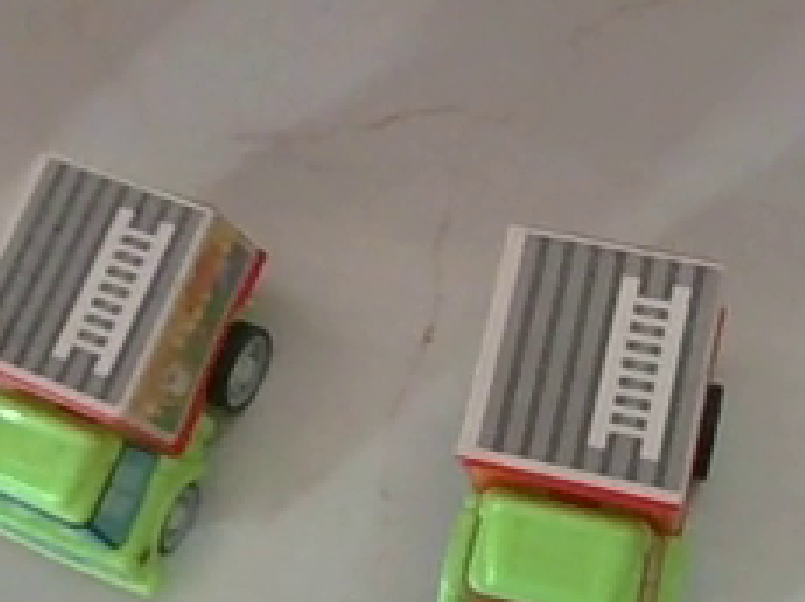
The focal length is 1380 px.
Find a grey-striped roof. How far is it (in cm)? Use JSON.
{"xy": [593, 372], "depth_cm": 15.6}
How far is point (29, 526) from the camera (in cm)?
18.1
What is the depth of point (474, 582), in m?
0.160
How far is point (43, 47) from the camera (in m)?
0.226
